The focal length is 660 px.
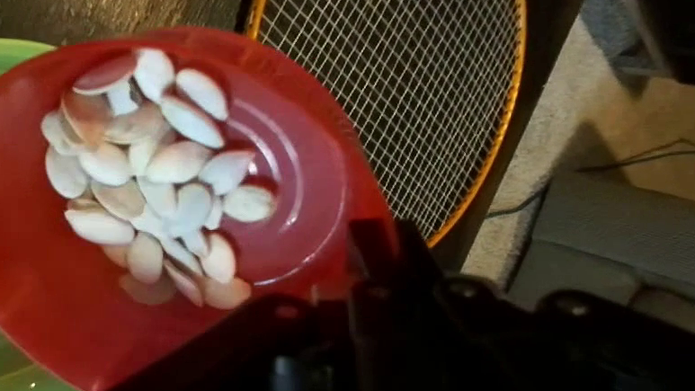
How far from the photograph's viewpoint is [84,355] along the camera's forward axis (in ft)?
0.646

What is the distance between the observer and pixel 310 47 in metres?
0.405

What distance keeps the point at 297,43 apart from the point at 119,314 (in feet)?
0.784

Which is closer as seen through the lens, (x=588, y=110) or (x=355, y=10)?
(x=355, y=10)

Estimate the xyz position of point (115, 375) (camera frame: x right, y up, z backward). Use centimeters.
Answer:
(-7.2, -5.6, -19.9)

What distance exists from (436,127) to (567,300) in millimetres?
402

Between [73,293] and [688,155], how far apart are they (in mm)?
2303

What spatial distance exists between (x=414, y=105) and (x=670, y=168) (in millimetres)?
1858

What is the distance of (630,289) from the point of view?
1387mm

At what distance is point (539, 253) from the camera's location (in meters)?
1.510

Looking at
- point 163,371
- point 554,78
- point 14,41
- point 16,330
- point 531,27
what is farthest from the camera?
point 554,78

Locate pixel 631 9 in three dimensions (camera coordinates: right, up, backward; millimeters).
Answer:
(576, 383, -1433)

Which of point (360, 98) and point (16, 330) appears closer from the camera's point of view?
point (16, 330)

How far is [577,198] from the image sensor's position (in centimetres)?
149.0

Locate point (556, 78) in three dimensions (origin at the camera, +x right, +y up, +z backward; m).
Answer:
(0.443, 0.252, -1.479)

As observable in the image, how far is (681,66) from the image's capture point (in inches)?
62.36

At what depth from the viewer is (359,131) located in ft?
1.502

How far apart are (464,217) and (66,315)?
0.429 meters

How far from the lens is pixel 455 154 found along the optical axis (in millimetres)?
547

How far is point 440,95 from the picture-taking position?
51.5 cm

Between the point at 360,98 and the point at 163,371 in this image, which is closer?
the point at 163,371

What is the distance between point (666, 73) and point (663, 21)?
23.9 cm

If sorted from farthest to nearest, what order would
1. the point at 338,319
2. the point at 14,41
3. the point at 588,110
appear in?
the point at 588,110 > the point at 14,41 > the point at 338,319
